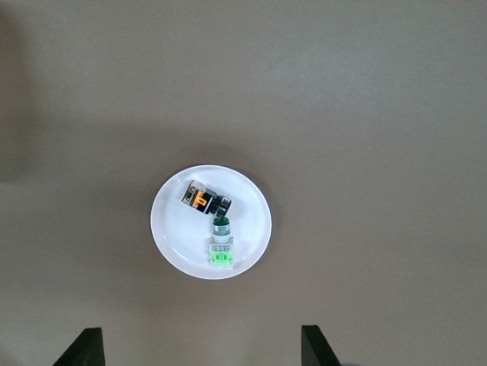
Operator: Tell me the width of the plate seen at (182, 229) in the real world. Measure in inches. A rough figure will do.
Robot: 7 inches
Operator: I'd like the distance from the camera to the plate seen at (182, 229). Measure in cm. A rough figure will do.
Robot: Depth: 53 centimetres.
